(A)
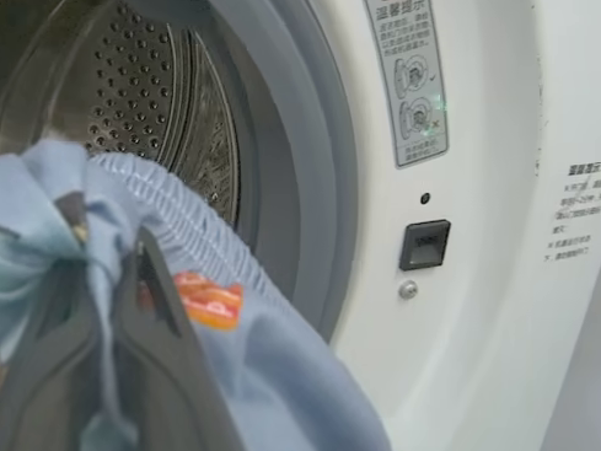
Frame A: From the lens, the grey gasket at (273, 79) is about 7.5in away.
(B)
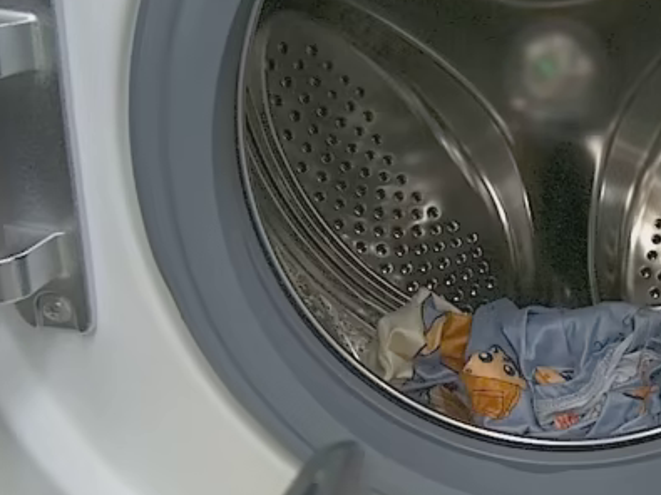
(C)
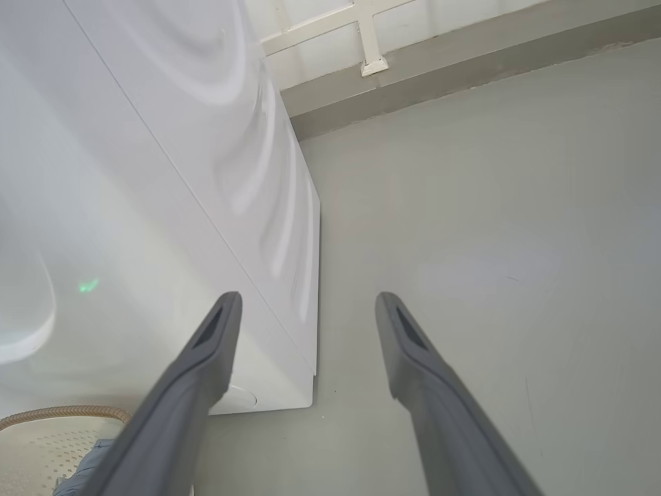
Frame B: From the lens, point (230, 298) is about 11.9in away.
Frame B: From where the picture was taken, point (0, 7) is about 10.7in away.
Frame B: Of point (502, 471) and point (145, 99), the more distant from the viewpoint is point (502, 471).
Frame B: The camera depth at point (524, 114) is 20.4in.
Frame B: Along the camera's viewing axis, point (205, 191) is 11.3in out.
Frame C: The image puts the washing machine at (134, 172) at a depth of 6.9in.
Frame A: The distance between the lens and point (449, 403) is 11.2in.
